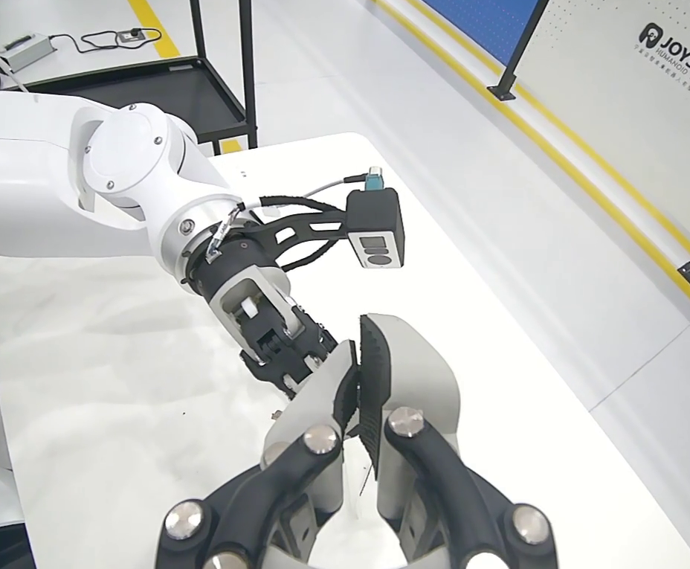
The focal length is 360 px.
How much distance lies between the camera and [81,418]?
1.139 ft

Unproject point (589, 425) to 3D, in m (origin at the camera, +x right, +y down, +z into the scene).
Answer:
(0.302, 0.177, 0.402)

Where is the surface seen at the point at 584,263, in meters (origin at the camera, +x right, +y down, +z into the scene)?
(1.061, -0.083, 1.509)

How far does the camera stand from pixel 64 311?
41.0 centimetres

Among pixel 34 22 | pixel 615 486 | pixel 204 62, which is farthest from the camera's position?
pixel 34 22

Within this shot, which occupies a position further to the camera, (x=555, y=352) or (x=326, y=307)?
(x=555, y=352)

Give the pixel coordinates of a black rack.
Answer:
[201,15]

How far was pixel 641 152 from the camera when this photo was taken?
5.629 ft

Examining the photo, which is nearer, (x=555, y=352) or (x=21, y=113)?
(x=21, y=113)

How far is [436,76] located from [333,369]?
2.576 metres

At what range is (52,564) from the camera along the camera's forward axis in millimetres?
275

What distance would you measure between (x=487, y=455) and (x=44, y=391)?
0.465m

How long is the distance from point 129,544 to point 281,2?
3170mm

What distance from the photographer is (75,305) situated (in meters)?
0.416

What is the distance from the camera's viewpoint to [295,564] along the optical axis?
5.8cm

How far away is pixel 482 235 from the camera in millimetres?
1527

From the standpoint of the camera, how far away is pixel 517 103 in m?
2.132

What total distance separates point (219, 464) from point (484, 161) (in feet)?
6.159
